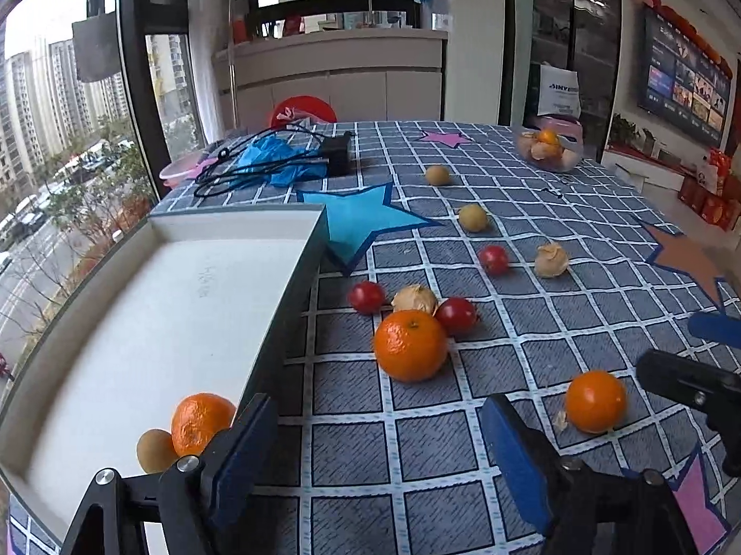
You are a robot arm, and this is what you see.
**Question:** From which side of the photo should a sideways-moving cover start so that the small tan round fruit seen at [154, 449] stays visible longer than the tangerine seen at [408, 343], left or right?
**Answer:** right

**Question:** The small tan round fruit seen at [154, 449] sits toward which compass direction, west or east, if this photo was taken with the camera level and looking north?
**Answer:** west

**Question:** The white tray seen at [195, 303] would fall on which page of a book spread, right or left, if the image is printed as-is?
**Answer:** left

